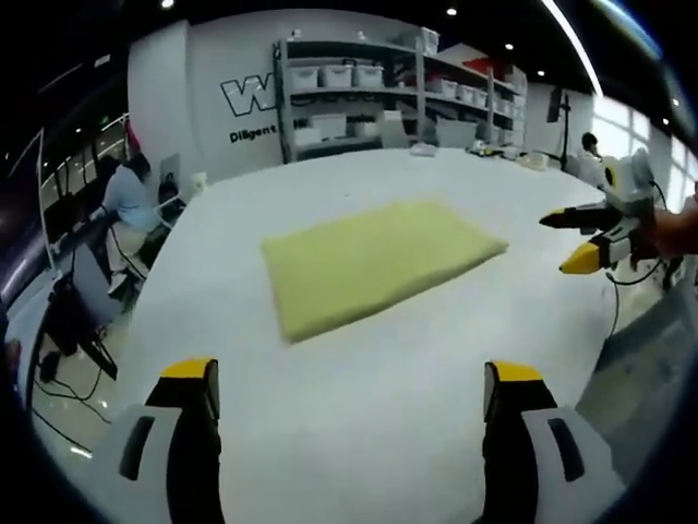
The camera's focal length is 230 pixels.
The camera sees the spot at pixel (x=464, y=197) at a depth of 533 millimeters.
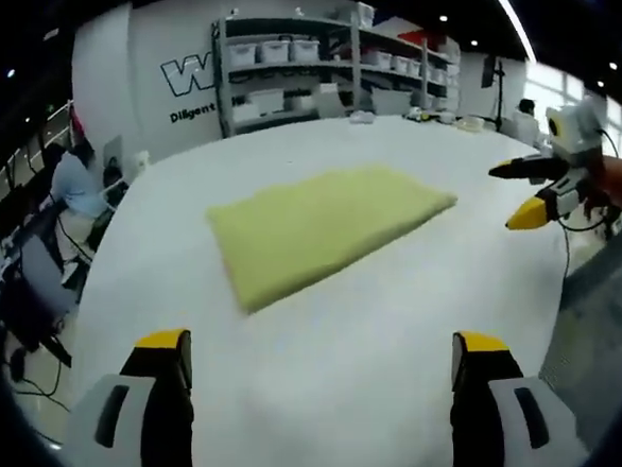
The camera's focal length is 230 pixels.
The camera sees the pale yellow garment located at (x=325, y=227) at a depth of 286 millimeters.
